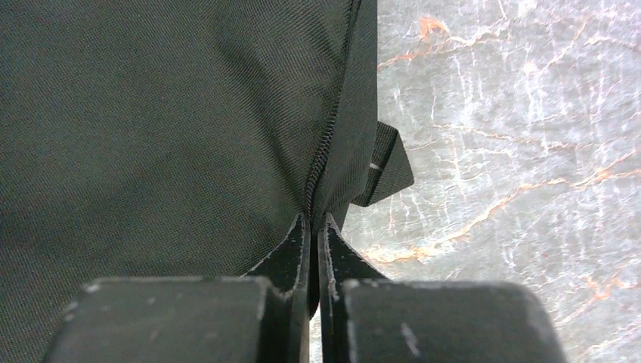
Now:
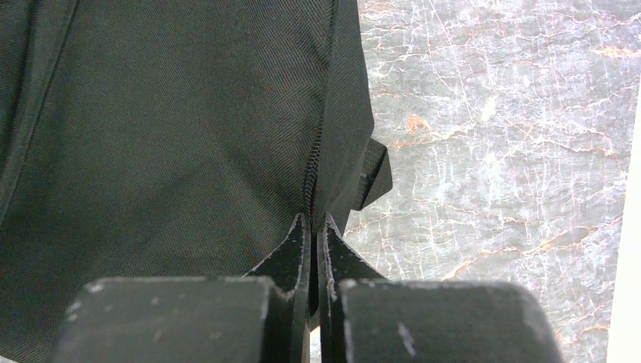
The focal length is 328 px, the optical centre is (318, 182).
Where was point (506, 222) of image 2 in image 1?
[550, 148]
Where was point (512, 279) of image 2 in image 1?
[558, 217]
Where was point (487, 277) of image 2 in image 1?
[527, 219]
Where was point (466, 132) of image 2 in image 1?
[497, 34]
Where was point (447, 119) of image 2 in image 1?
[471, 18]
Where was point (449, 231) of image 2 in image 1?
[479, 163]
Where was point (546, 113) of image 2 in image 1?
[606, 0]
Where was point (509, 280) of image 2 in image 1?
[556, 218]
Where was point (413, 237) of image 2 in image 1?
[435, 173]
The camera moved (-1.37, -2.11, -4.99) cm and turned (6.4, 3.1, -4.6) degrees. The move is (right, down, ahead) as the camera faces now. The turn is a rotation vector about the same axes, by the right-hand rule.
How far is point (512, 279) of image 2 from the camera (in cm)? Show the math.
Match in image 1: (558, 217)
Lens distortion: small
With the camera's turn undone = (558, 217) rotated by (-6.4, -3.1, 4.6) degrees = (532, 271)
Shift in x = 532 − 512 = 20 px
Pixels from centre = 532 − 318 = 214 px
Depth = (focal length × move right − pixels from centre × move ahead) ÷ shift = (328 × (-1.37) − 214 × (-4.99)) ÷ 20 = (-449.36 − (-1067.86)) ÷ 20 = 618.5 ÷ 20 = 30.9 cm
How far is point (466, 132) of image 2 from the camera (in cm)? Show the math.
Match in image 1: (497, 34)
Lens distortion: small
With the camera's turn undone = (497, 34) rotated by (-6.4, -3.1, 4.6) degrees = (477, 92)
Shift in y = 92 − 132 = -40 px
Pixels from centre = 92 − 182 = -90 px
Depth = (focal length × move down − pixels from centre × move ahead) ÷ shift = (328 × (-2.11) − (-90) × (-4.99)) ÷ (-40) = (-692.08 − 449.1) ÷ (-40) = -1141.18 ÷ (-40) = 28.5 cm
